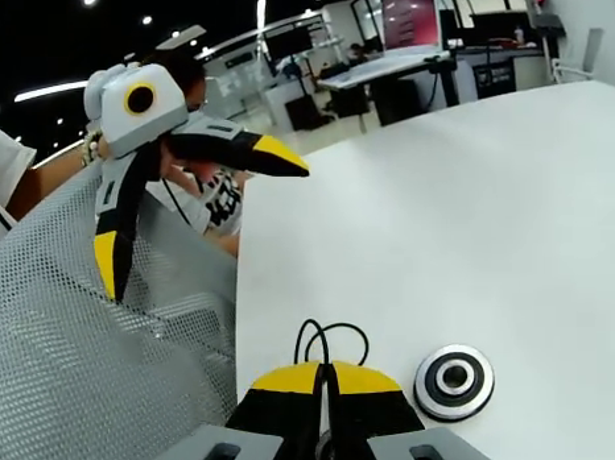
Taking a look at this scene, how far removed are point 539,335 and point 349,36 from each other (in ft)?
15.721

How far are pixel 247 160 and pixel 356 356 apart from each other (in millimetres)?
162

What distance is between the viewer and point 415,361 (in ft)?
0.474

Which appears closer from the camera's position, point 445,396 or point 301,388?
point 301,388

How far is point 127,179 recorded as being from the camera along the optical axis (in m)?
0.194

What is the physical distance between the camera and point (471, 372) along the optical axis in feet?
0.354

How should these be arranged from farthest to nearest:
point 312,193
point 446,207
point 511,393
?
1. point 312,193
2. point 446,207
3. point 511,393

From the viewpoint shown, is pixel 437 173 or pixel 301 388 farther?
pixel 437 173

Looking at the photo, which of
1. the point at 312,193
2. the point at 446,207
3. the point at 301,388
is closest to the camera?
the point at 301,388

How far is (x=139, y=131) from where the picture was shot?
19.4 centimetres

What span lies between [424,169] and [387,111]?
1.774m

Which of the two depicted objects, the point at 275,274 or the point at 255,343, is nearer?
the point at 255,343

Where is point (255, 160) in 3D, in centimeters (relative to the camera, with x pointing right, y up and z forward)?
(-4.0, 5.3, 20.5)

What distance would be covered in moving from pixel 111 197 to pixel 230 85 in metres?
4.433

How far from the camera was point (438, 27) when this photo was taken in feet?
1.260

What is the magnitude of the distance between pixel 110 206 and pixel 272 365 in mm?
168

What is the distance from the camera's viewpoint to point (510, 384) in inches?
4.16

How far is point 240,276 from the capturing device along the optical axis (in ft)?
0.896

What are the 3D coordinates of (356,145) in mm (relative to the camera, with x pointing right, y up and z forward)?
(81, 140, 443)

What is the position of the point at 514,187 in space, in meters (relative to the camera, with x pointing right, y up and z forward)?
(0.207, 0.041, 0.223)

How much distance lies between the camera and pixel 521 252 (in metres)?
0.167

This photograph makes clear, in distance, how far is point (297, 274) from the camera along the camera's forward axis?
246 mm

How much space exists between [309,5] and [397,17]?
13.679ft
